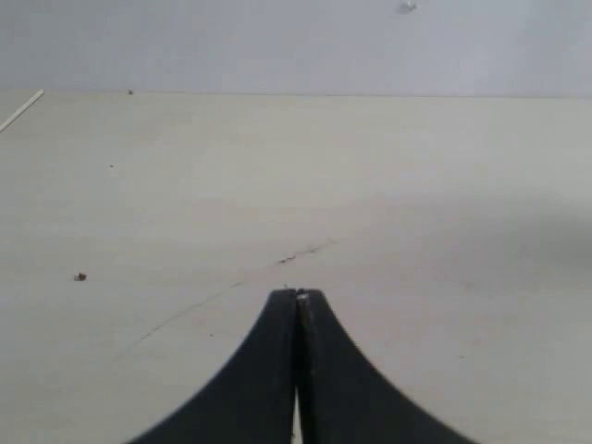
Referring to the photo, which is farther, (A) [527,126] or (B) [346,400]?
(A) [527,126]

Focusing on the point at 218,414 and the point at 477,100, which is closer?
the point at 218,414

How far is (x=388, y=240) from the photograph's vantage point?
1.341 feet

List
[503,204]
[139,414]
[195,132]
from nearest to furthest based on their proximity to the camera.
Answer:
[139,414] → [503,204] → [195,132]

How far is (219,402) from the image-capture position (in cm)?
6.8

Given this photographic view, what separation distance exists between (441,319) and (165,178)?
312mm

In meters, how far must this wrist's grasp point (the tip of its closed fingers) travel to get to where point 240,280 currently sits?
0.253

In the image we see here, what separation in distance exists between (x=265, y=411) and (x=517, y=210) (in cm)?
44.4

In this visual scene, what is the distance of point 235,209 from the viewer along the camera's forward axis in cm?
44.5

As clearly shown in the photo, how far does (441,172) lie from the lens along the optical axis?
506mm

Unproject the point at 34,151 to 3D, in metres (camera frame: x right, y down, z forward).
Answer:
(-0.302, -0.058, 0.535)

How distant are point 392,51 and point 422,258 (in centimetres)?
36.3

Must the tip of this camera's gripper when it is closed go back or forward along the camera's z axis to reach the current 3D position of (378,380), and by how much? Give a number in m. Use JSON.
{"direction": "back", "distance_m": 0.043}

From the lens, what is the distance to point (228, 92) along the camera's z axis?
67.9 centimetres

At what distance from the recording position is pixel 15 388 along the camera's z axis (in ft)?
0.949

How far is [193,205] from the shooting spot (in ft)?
1.473

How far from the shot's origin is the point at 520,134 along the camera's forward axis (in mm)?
584

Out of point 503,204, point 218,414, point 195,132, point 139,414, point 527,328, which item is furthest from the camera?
point 195,132

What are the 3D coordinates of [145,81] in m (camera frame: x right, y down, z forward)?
(-0.218, -0.175, 0.671)

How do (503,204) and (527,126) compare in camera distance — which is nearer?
(503,204)

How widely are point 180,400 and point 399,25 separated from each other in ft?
1.763

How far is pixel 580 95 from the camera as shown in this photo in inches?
26.78

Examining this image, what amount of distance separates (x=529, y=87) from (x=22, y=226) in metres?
0.671

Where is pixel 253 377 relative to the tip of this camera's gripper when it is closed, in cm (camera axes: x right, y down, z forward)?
(-0.8, -0.3, -4.4)

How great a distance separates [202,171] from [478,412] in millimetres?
348

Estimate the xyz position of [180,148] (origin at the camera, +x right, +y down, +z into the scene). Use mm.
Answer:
(-136, -63, 544)

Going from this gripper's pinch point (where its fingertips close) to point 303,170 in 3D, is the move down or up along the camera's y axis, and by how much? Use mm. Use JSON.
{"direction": "up", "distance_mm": 66}
